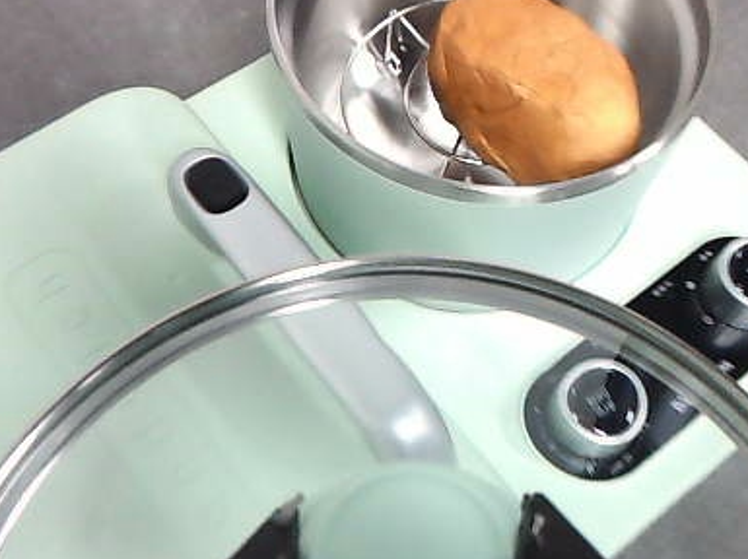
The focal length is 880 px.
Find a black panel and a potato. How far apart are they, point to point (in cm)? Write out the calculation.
Black panel: at (680, 305), depth: about 35.5 cm
Potato: at (533, 84), depth: about 30.5 cm
Gap in the image plane: about 10.1 cm
Depth gap = 35.5 - 30.5 = 5.0 cm
Straight-line distance = sqrt(gap in the image plane^2 + depth gap^2) = sqrt(10.1^2 + 5.0^2) = 11.3 cm
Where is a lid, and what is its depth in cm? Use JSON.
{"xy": [397, 437], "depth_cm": 26.4}
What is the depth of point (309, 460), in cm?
29.2
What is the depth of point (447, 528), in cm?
11.1
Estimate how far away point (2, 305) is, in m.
0.311
